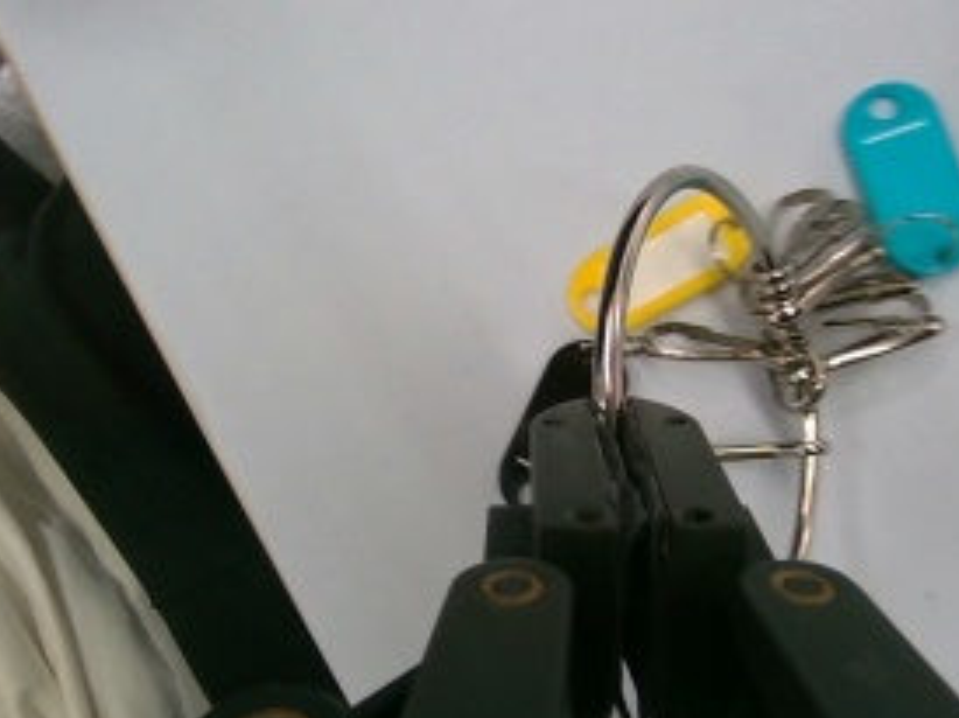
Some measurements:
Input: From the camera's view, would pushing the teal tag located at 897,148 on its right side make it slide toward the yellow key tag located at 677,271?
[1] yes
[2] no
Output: 1
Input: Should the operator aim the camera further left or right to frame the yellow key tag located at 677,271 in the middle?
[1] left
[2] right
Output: 2
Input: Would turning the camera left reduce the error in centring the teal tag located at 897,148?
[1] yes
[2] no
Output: 2
